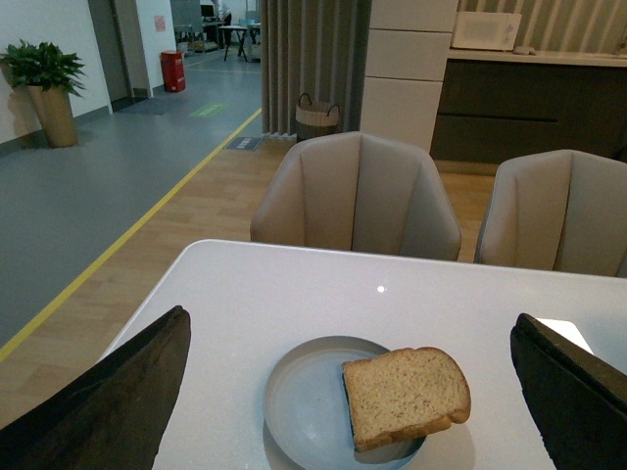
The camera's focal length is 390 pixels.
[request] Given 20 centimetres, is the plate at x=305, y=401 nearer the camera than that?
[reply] No
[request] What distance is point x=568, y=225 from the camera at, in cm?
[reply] 90
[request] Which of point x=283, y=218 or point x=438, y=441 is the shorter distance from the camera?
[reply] point x=438, y=441
